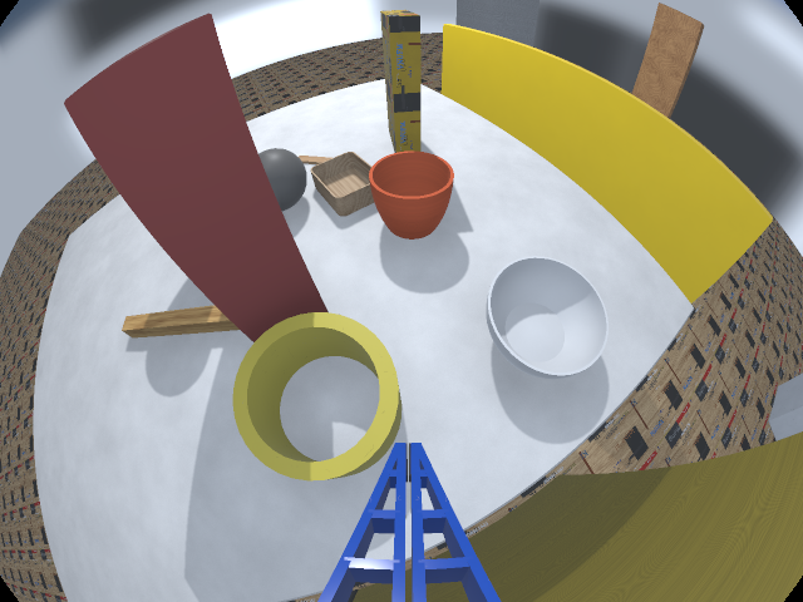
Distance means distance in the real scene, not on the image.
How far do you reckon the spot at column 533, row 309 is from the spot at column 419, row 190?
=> 6.0 inches
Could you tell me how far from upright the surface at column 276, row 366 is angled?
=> 0°
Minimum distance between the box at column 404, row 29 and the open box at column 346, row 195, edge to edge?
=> 1.8 inches
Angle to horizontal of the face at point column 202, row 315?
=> 0°
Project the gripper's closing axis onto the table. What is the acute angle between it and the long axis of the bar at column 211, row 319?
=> 6°
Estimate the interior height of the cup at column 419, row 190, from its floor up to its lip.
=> 2.1 inches
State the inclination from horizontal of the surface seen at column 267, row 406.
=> 90°
